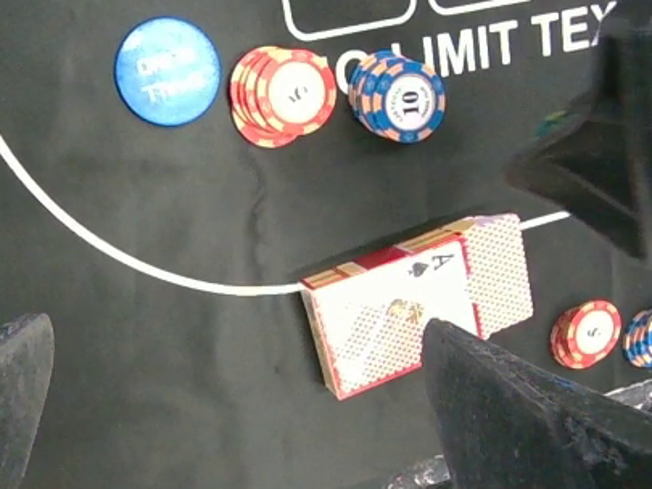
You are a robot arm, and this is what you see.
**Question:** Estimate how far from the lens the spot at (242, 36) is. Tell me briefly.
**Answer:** Roughly 0.303 metres from the viewpoint.

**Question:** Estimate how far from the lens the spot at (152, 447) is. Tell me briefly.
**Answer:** Roughly 0.326 metres from the viewpoint.

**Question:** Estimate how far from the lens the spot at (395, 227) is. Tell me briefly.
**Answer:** Roughly 0.356 metres from the viewpoint.

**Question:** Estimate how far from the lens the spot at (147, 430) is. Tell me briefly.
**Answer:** Roughly 0.323 metres from the viewpoint.

